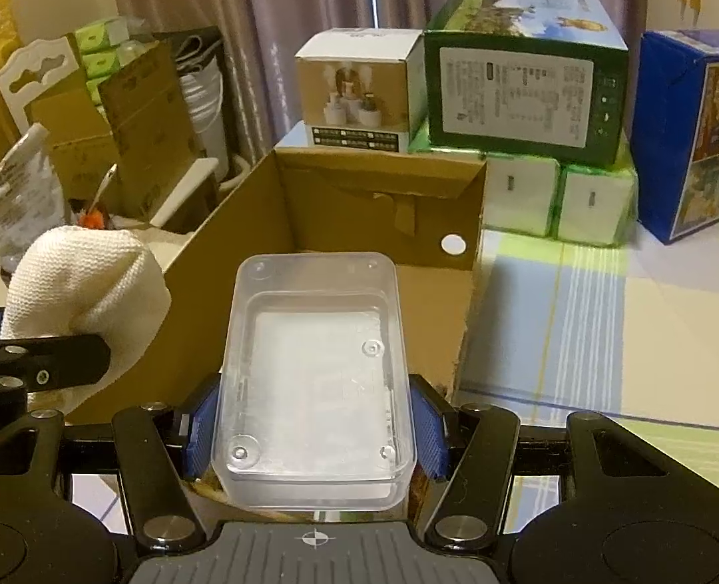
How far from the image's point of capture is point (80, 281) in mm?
150

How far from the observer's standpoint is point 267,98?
1.67m

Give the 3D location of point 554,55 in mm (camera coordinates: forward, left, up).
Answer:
(405, -188, 217)

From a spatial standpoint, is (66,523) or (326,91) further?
(326,91)

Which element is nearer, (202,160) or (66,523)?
(66,523)

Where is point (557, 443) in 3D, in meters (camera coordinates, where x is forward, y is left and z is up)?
(0.091, -0.040, -0.030)

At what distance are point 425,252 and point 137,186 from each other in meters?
0.95

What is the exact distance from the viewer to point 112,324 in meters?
0.17

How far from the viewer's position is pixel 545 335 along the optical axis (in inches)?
17.47

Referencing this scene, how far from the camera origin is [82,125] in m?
1.03

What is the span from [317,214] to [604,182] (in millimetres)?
306

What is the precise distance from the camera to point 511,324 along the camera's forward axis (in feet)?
1.51

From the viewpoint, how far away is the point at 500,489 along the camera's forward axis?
7.0cm

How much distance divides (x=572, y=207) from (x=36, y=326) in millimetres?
503

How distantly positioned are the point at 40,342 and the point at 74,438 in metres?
0.08

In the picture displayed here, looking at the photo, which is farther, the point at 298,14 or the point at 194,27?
the point at 194,27

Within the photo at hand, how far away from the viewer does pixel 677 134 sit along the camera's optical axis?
435 mm

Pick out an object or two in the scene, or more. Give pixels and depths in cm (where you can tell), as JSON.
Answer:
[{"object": "checked table", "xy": [648, 337], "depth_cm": 42.5}, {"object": "clear plastic container", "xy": [316, 377]}]
